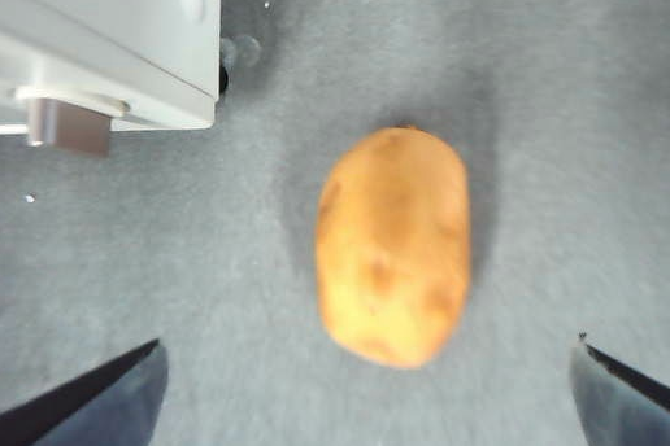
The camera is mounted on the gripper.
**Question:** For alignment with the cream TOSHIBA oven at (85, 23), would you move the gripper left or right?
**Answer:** Left

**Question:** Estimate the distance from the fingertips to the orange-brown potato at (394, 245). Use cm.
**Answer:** About 8.8 centimeters

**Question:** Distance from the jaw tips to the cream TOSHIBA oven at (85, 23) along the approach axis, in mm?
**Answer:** About 67 millimeters

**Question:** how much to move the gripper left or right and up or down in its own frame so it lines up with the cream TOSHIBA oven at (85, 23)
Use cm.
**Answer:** Left 8.5 centimeters, up 7.0 centimeters

